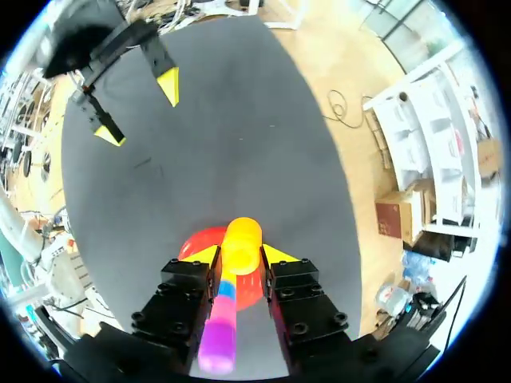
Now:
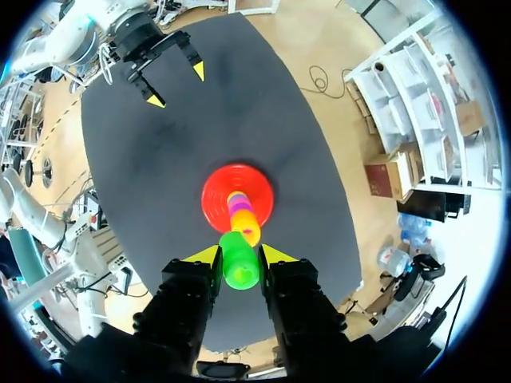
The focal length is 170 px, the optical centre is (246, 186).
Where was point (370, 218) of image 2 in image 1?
[374, 257]
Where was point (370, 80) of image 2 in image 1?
[391, 110]
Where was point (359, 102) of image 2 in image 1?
[377, 134]
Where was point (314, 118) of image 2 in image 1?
[341, 167]
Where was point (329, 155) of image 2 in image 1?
[352, 217]
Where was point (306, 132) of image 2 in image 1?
[330, 186]
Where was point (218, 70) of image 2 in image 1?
[220, 87]
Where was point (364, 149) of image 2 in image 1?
[377, 185]
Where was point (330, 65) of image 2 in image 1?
[350, 91]
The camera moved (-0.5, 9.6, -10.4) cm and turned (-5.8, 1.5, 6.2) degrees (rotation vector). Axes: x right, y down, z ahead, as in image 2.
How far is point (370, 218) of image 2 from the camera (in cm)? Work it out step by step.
Match in image 1: (374, 257)
Lens distortion: too large to triangulate
Depth ~ 126.2 cm
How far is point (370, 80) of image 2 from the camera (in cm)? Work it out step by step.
Match in image 1: (391, 110)
Lens distortion: too large to triangulate
Depth ~ 98.9 cm
